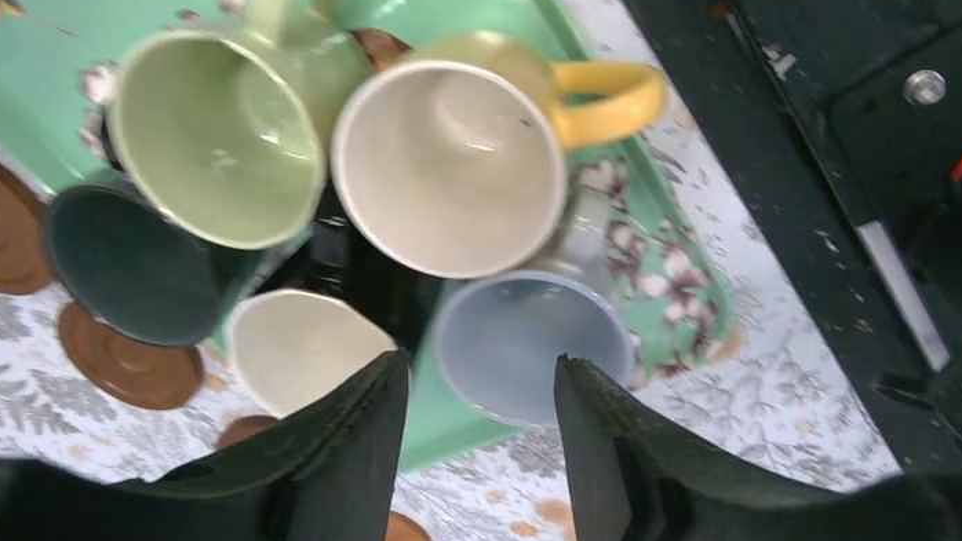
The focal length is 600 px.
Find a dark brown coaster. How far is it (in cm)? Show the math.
Location: (148, 373)
Endpoints: (59, 336), (196, 389)
Span in pixels = √((196 − 59)² + (389 − 336)²) = 147 px
Actual span ≈ 10.9 cm
Distance = focal length × actual span / span in pixels = 600 × 10.9 / 147 = 44.5 cm
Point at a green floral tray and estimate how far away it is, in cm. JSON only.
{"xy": [21, 29], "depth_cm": 31.2}
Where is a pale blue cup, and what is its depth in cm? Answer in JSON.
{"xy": [524, 318], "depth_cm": 30.3}
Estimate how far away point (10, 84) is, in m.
0.33
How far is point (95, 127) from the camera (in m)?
0.34
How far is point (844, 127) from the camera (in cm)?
27.0
